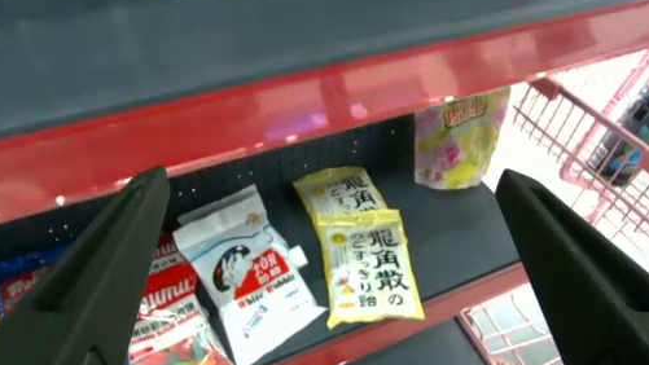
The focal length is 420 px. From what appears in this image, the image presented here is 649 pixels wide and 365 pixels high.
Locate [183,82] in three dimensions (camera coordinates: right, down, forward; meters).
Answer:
(-0.080, -0.056, 0.238)

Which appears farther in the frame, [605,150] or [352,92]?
[605,150]

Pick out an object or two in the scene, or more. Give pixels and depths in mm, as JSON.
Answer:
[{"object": "snack bags", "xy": [363, 259], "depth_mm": 624}]

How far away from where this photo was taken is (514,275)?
0.67 m

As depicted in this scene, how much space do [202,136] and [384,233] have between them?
461 millimetres

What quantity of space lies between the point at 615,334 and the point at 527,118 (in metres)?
0.70

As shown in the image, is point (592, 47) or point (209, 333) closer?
point (592, 47)

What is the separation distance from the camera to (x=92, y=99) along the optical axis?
22.6 centimetres

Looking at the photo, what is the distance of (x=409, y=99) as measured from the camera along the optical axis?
0.29 metres

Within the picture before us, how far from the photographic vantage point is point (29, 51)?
0.886 ft

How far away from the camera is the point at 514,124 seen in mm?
784

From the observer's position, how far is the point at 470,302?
2.137 ft

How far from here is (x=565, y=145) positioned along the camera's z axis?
26.36 inches

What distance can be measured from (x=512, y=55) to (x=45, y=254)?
64.0cm

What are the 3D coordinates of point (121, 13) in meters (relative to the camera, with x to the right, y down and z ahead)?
(-0.151, -0.125, 0.312)

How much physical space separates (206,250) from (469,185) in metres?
0.47

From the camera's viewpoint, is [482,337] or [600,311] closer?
[600,311]

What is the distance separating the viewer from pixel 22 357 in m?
0.06
